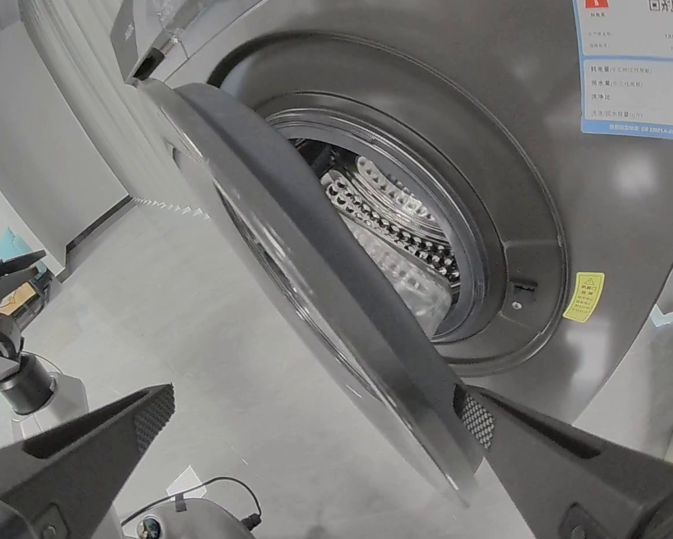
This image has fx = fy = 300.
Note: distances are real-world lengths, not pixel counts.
Pixel (83, 337) and pixel (526, 134) sit about 6.5 feet from each other.
Pixel (340, 459) and pixel (40, 169) sit about 12.4 feet from each other.
Pixel (37, 183) and pixel (82, 137) sit about 2.4 feet from each other.
From the camera's viewpoint, the farther of pixel (526, 134) and pixel (37, 183) is pixel (37, 183).
Comparing pixel (340, 459) with pixel (82, 137), the object at greater depth is pixel (82, 137).
Measured from the camera, pixel (245, 85) is 0.8 feet away.
